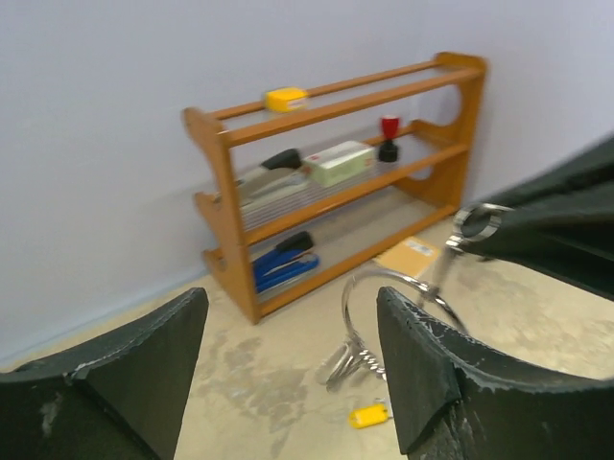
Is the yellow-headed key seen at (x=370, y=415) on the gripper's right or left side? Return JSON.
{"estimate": "right"}
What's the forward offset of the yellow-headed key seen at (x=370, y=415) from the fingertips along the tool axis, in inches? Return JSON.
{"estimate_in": 2.1}
